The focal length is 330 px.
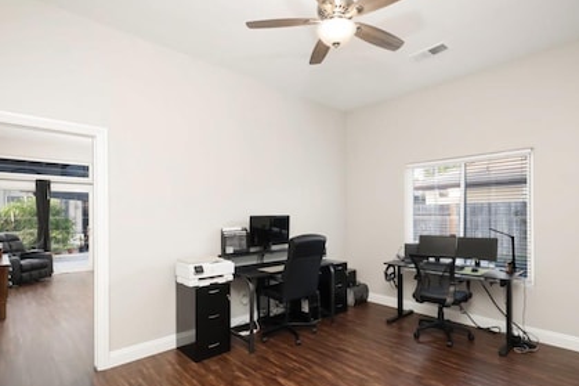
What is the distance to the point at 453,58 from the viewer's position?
11.7 feet

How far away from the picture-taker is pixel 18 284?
6.58m

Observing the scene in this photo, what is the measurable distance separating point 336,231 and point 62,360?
367cm

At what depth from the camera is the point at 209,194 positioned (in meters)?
3.82

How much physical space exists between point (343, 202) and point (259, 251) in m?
1.91

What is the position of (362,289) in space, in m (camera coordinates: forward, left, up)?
(4.82, -1.13, -1.48)

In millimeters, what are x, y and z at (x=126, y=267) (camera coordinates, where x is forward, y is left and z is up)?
(3180, 1520, -724)

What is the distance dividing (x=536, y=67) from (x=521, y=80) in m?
0.17

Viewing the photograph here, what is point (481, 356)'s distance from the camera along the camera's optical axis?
9.74ft

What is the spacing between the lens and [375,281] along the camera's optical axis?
4867 mm

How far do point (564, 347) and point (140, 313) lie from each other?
13.9ft

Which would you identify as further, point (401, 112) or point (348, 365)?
point (401, 112)

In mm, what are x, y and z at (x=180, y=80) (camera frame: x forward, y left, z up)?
(3657, 1125, 1156)

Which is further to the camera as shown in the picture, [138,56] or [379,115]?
[379,115]

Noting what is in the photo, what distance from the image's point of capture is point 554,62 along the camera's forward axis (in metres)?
3.30

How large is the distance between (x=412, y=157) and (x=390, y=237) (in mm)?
1185

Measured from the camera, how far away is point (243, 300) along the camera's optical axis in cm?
403

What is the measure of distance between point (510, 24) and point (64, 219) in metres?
9.66

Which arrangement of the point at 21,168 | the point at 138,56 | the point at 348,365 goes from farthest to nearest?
1. the point at 21,168
2. the point at 138,56
3. the point at 348,365

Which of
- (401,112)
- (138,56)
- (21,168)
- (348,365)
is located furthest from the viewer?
(21,168)

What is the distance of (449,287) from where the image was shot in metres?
3.51

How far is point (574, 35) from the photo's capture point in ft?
10.0

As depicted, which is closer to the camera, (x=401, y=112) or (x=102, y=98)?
(x=102, y=98)
